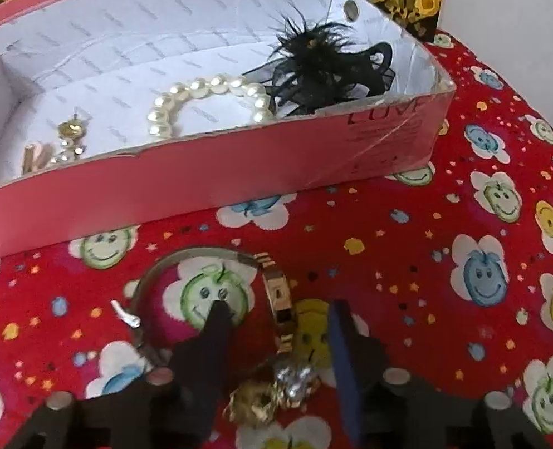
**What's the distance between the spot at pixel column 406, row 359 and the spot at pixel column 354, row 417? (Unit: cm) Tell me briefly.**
Around 5.9 cm, point to point.

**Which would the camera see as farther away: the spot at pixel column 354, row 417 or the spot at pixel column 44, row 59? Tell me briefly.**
That would be the spot at pixel column 44, row 59.

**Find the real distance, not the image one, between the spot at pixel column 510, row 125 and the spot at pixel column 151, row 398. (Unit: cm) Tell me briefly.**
About 27.7 cm.

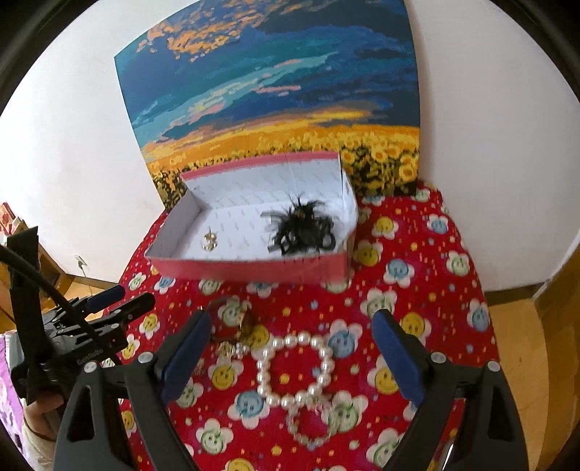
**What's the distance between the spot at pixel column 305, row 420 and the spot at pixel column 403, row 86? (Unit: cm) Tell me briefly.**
Around 40.4 cm, point to point.

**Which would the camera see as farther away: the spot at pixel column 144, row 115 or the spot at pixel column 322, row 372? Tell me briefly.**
That would be the spot at pixel column 144, row 115.

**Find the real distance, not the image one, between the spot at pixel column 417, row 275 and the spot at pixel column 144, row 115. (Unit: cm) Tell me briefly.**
About 50.1 cm.

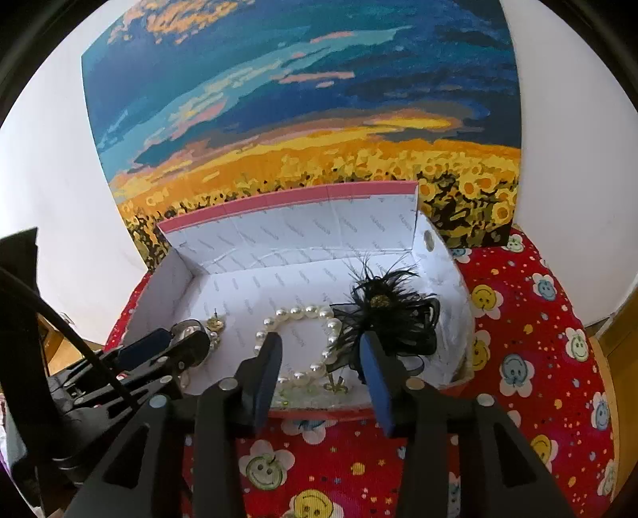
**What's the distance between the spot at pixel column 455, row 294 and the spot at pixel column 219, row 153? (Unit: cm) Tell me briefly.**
Around 24.0 cm, point to point.

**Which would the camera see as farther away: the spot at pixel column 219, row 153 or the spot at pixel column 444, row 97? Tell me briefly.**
That would be the spot at pixel column 219, row 153.

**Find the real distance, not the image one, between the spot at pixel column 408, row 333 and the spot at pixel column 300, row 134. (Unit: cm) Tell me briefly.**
About 18.2 cm.

